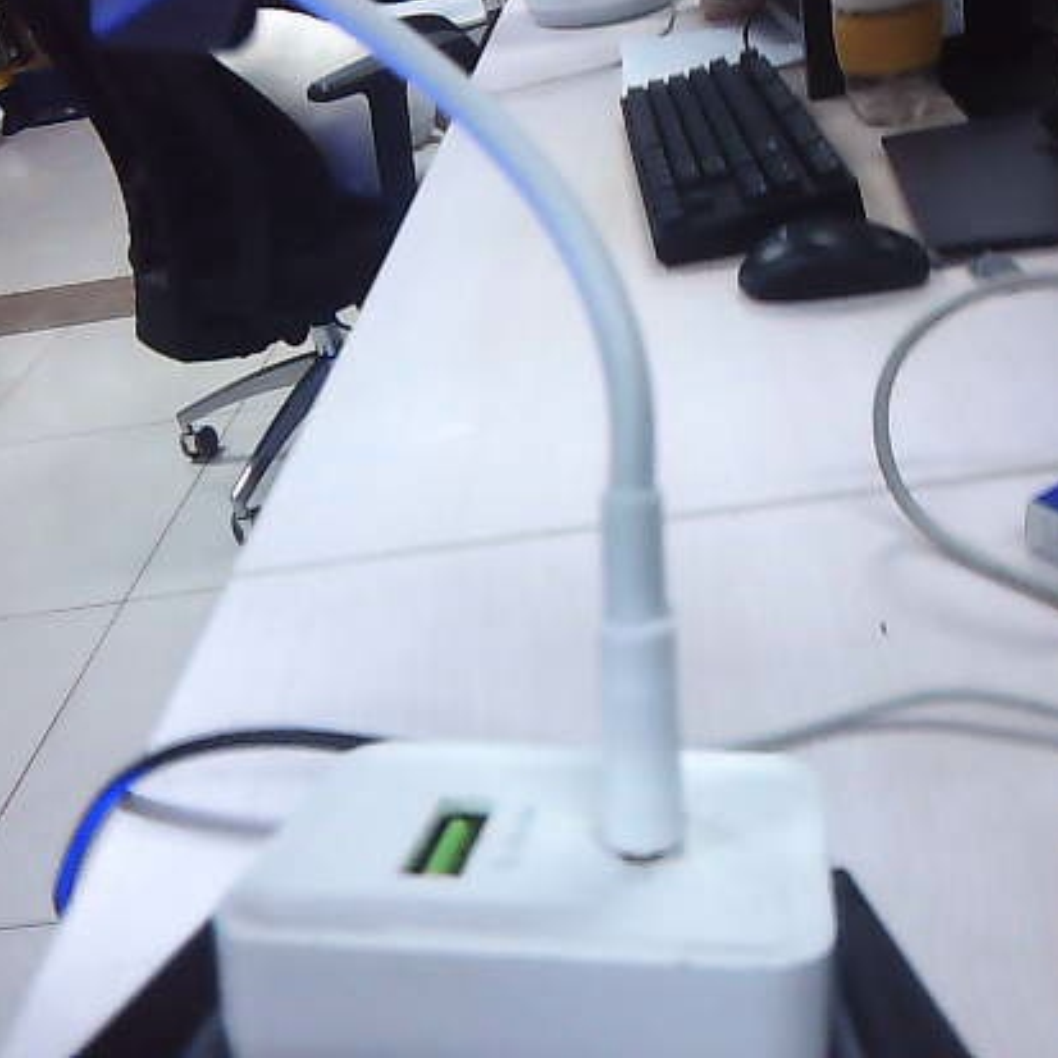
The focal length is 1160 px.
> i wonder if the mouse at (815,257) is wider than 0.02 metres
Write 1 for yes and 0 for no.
1
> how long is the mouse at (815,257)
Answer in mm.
Best guess, 104 millimetres.
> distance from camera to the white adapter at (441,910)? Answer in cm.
Close to 8.2 centimetres.
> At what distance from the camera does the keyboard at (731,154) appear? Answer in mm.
I'd say 823 millimetres.
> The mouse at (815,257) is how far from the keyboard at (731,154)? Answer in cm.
My estimate is 18.1 centimetres.
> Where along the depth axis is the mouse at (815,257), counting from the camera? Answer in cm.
67.4 centimetres, roughly.
